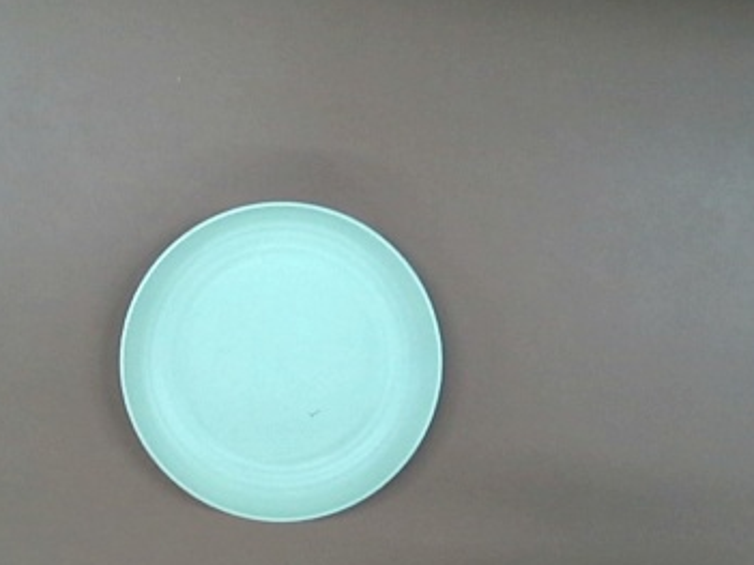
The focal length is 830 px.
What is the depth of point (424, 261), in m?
0.598
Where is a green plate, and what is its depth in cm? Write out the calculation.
Location: (278, 351)
Opposite edges: (121, 361), (441, 361)
Span in the image = 441 − 121 = 320 px
True span ≈ 22.5 cm
Distance from the camera = focal length × true span / span in the image = 830 × 22.5 / 320 = 58.4 cm
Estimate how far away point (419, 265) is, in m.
0.598
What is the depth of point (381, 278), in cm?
58.6
